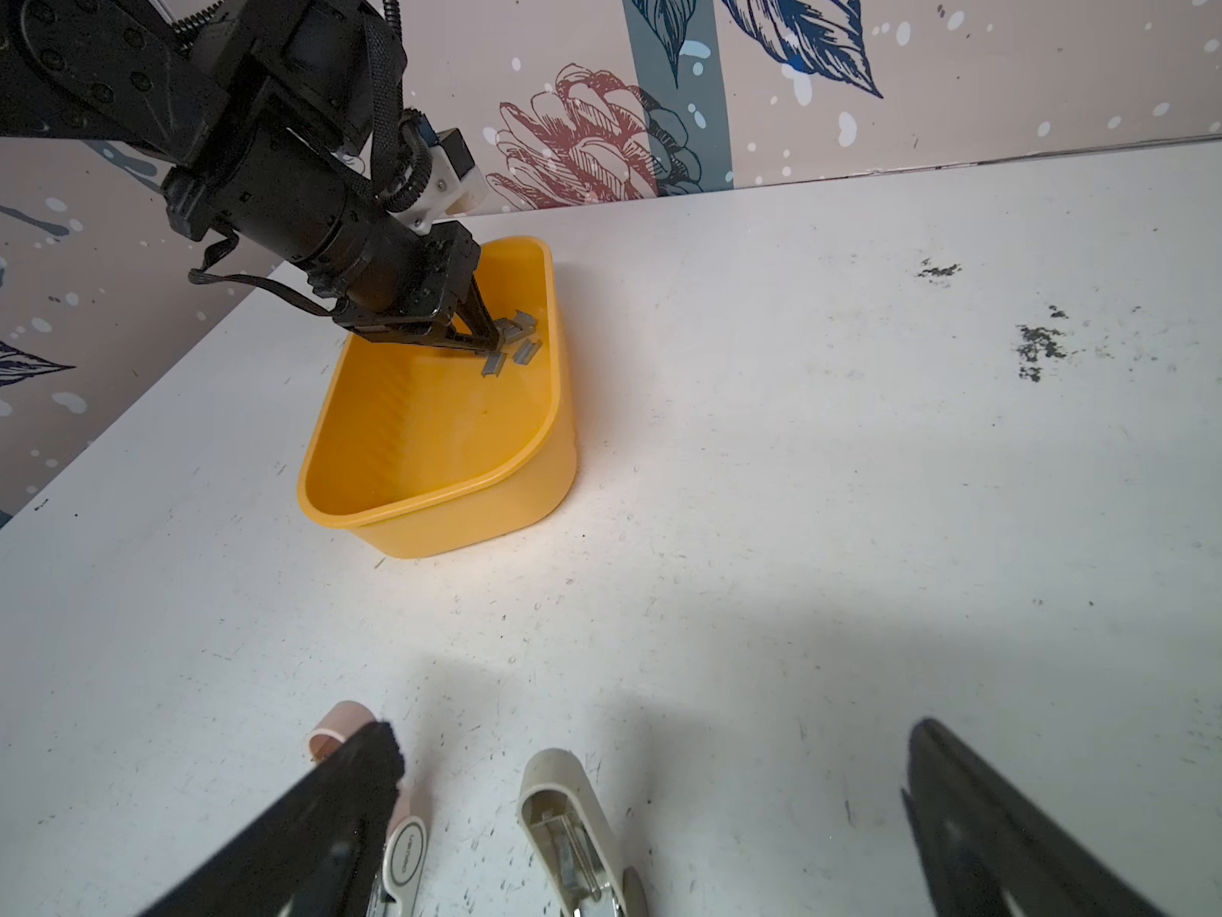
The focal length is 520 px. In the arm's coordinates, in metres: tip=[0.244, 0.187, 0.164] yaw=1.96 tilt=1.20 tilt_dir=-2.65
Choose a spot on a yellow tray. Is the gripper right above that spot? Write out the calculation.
Yellow tray: at (442, 450)
Where the gripper would land: (745, 845)
Offset right in the image ≈ -0.193 m
Offset up in the image ≈ 0.230 m
Image right, in the arm's axes = (cos(yaw), sin(yaw)) = (cos(1.96), sin(1.96)) = (-0.379, 0.925)
Image up, in the arm's axes = (-sin(yaw), cos(yaw)) = (-0.925, -0.379)
Move = offset right · image right + offset up · image up = -0.193 · (-0.379, 0.925) + 0.230 · (-0.925, -0.379) = (-0.140, -0.266) m
Goal = tip + move = (0.244, 0.187) + (-0.140, -0.266) = (0.104, -0.079) m
Length of the move = √((-0.140)² + (-0.266)²) = 0.301 m
Lined up (within 0.02 m)? 0.301 ≥ 0.02, so no
